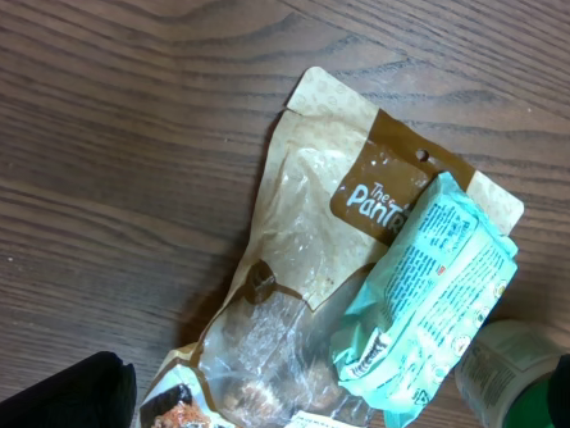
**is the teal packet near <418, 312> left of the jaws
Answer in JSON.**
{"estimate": false}

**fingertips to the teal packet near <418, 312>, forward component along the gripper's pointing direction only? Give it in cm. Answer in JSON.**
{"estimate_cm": 10.3}

